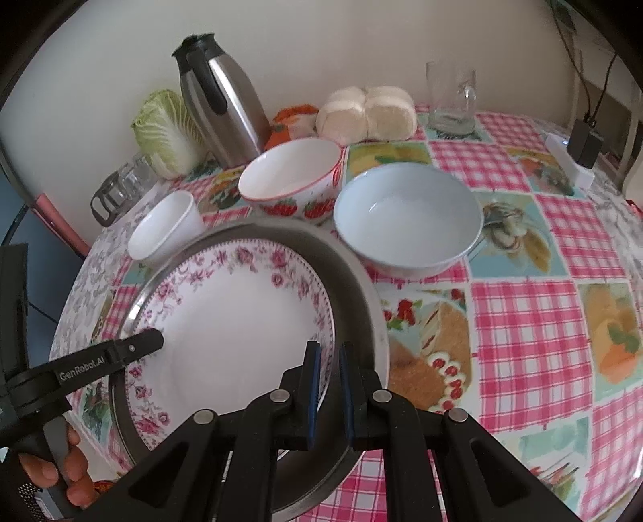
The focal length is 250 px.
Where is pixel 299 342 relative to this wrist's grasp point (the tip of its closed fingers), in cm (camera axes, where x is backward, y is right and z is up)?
(-1.8, -1.7, 0.0)

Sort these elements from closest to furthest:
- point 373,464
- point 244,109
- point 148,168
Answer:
point 373,464 < point 244,109 < point 148,168

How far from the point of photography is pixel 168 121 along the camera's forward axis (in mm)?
329

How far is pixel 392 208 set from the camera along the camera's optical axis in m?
0.205

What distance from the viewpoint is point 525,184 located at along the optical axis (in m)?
0.217

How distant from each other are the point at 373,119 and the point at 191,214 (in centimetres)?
27.2

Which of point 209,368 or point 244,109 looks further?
point 244,109

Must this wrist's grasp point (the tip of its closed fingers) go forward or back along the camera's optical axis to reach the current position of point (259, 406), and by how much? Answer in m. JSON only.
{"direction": "back", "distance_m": 0.060}

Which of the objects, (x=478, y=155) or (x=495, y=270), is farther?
(x=478, y=155)

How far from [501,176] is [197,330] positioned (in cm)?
37.4

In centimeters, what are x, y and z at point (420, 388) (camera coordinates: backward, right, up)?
(-15.3, 6.7, -7.4)

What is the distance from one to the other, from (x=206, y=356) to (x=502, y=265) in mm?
261

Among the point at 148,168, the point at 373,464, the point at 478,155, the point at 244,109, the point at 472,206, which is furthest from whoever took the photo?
the point at 148,168

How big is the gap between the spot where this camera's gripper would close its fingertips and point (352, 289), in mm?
38

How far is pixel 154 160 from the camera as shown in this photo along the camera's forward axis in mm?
382

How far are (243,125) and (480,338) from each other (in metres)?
0.450

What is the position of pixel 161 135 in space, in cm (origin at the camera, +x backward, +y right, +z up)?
(-33.9, -32.2, 28.9)

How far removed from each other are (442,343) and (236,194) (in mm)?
334

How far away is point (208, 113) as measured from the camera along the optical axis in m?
0.311

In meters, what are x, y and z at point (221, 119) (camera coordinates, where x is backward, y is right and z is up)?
(-0.323, -0.177, 0.278)

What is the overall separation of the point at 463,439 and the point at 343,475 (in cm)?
6.2

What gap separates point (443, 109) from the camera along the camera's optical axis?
0.286m

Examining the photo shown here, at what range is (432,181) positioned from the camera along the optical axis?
0.189 metres

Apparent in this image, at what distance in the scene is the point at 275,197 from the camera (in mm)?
201

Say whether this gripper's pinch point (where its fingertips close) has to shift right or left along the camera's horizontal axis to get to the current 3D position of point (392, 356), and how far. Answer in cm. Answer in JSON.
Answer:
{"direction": "right", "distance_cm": 4.8}

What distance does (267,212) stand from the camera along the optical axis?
0.726 feet

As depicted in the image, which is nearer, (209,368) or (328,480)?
(328,480)
